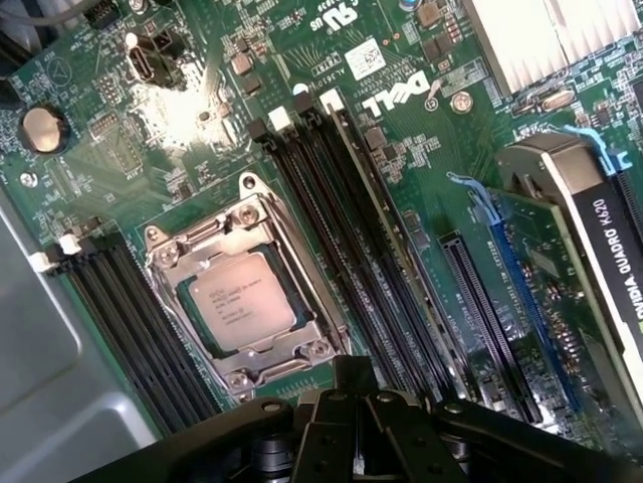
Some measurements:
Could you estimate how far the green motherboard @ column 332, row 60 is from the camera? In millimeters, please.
161 mm

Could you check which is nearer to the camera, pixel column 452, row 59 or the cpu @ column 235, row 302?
pixel column 452, row 59

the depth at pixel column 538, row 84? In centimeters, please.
14.9 cm

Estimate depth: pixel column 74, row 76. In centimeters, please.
18.2 cm

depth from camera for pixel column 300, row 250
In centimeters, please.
17.7 cm

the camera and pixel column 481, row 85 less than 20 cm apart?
yes

